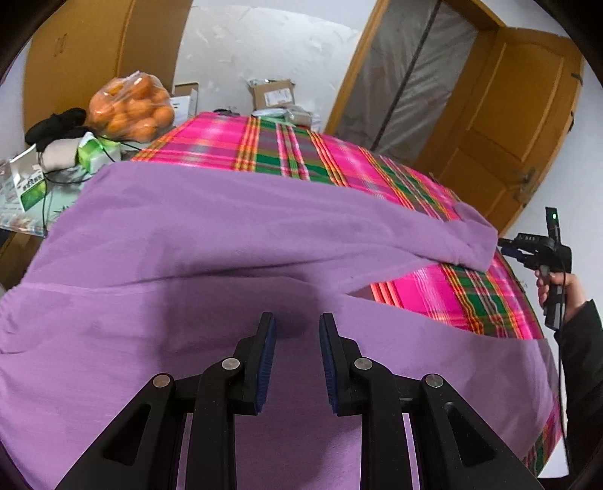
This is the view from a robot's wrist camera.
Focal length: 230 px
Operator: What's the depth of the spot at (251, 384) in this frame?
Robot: 6.8 cm
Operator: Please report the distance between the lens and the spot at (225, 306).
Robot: 13.0 cm
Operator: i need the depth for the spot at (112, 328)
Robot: 9.9 cm
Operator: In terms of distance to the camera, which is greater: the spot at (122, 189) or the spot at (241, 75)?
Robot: the spot at (241, 75)
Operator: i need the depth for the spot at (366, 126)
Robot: 143.8 cm
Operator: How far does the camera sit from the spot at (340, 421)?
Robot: 11.1 cm
